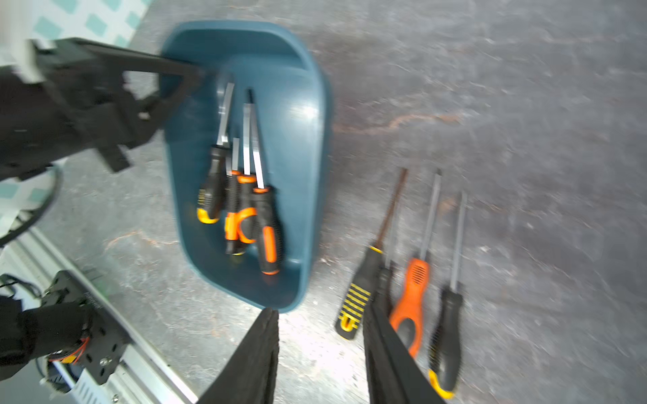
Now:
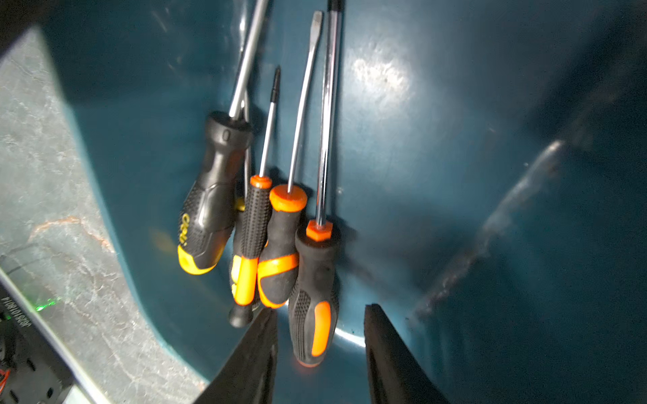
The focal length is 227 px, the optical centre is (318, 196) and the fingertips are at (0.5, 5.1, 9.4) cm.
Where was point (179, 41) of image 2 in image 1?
[196, 120]
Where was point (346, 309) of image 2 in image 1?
[288, 241]
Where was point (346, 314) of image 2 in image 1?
[289, 244]
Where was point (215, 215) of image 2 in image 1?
[215, 188]
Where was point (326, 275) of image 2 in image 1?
[267, 210]
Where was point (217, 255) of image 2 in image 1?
[218, 212]
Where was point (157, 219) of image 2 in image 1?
[190, 194]
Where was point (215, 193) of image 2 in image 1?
[215, 178]
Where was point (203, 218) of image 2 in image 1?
[210, 190]
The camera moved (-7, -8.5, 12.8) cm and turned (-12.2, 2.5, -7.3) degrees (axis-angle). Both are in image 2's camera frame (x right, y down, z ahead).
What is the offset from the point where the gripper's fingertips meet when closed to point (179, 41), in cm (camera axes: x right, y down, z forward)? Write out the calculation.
In image 1: (196, 120)
Lens distortion: small
Corrected for the turn = (196, 120) rotated by (12.2, -2.5, 7.3) degrees = (184, 40)
Shift in x = 184 − 179 = 5 px, too small to triangulate
Depth by eye ≈ 8.6 cm
Right of the camera ≈ -5.3 cm
Down from the camera ≈ -5.5 cm
From the fingertips = (right, down, depth) − fingertips = (-5.3, -5.5, 8.6) − (0.5, 5.1, 9.4) = (-5.8, -10.6, -0.8) cm
Between the fingers? no
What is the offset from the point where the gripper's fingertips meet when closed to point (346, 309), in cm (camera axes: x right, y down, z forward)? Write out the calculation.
In image 1: (288, 241)
Lens distortion: small
Corrected for the turn = (288, 241) rotated by (12.2, -2.5, 7.3) degrees = (276, 188)
Shift in y = 188 − 309 = -121 px
Pixels from centre = 188 − 196 = -8 px
Depth = (focal length × move down − pixels from centre × move ahead) ÷ shift = (227 × (-8.5) − (-8) × 12.8) ÷ (-121) = (-1929.5 − (-102.4)) ÷ (-121) = -1827.1 ÷ (-121) = 15.1 cm
Right of the camera ≈ 1.9 cm
Down from the camera ≈ 7.1 cm
From the fingertips = (right, down, depth) − fingertips = (1.9, 7.1, 15.1) − (0.5, 5.1, 9.4) = (1.4, 2.0, 5.7) cm
Between the fingers? no
